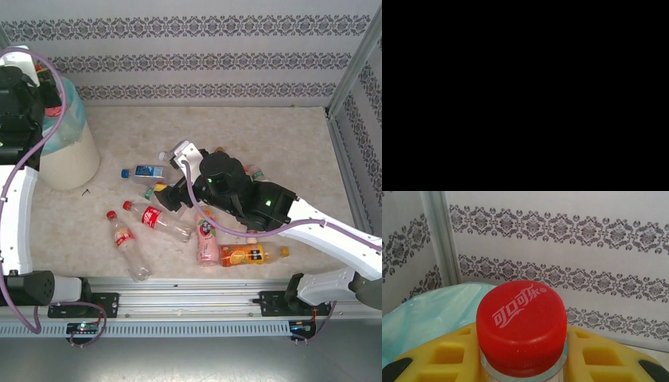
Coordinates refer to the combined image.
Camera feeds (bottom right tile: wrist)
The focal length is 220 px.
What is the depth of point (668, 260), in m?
0.47
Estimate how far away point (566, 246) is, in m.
0.50
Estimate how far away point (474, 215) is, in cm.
49.7
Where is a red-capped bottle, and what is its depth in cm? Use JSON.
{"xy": [522, 327], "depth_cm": 6.5}
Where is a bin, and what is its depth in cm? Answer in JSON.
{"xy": [416, 318], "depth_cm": 33.7}
